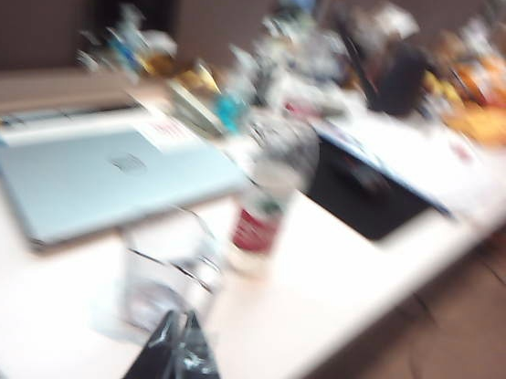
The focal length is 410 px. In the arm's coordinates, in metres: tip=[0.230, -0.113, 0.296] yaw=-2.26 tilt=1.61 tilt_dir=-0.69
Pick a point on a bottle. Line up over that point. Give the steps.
Bottle: at (268, 197)
Going straight down, the gripper lands: below the picture
Offset right in the picture ≈ 0.077 m
Offset up in the picture ≈ 0.302 m
Picture right, in the arm's axes = (cos(yaw), sin(yaw)) = (cos(-2.26), sin(-2.26)) = (-0.636, -0.772)
Picture up, in the arm's axes = (-sin(yaw), cos(yaw)) = (0.772, -0.636)
Move = offset right × picture right + offset up × picture up = 0.077 × (-0.636, -0.772) + 0.302 × (0.772, -0.636) = (0.184, -0.252) m
Goal = tip + move = (0.230, -0.113) + (0.184, -0.252) = (0.414, -0.365) m
Length of the move = √(0.184² + (-0.252)²) = 0.312 m
Lined up before the move (within 0.02 m)? 0.312 ≥ 0.02, so no
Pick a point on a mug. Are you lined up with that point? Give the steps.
Mug: at (163, 278)
Going straight down, the gripper lands: below the picture
Offset right in the picture ≈ -0.018 m
Offset up in the picture ≈ 0.204 m
Picture right, in the arm's axes = (cos(yaw), sin(yaw)) = (cos(-2.26), sin(-2.26)) = (-0.636, -0.772)
Picture up, in the arm's axes = (-sin(yaw), cos(yaw)) = (0.772, -0.636)
Move = offset right × picture right + offset up × picture up = -0.018 × (-0.636, -0.772) + 0.204 × (0.772, -0.636) = (0.169, -0.116) m
Goal = tip + move = (0.230, -0.113) + (0.169, -0.116) = (0.399, -0.229) m
Length of the move = √(0.169² + (-0.116)²) = 0.205 m
Lined up (within 0.02 m)? 0.205 ≥ 0.02, so no
